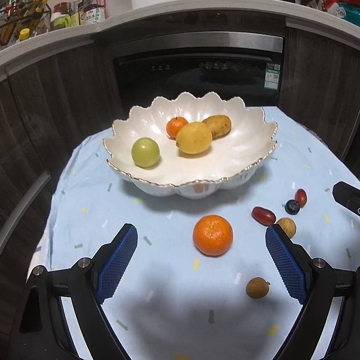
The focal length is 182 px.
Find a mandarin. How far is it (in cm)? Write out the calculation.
Location: (212, 235)
Opposite edges: (198, 250), (227, 221)
Span in pixels = sqrt((227 - 198)^2 + (250 - 221)^2) = 41 px
Actual span: about 4.4 cm
Distance from the camera = focal length * actual span / span in pixels = 182 * 4.4 / 41 = 19.5 cm
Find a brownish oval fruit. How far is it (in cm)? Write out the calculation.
Location: (218, 126)
Opposite edges: (213, 115), (225, 135)
Span in pixels = sqrt((225 - 213)^2 + (135 - 115)^2) = 23 px
Actual span: about 4.6 cm
Distance from the camera = focal length * actual span / span in pixels = 182 * 4.6 / 23 = 36.4 cm
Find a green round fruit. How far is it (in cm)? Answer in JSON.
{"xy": [145, 152], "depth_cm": 27.3}
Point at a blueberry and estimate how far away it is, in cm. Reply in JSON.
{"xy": [292, 207], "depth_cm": 22.5}
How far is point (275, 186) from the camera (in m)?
0.267
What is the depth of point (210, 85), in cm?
53.8
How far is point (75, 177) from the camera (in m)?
0.285
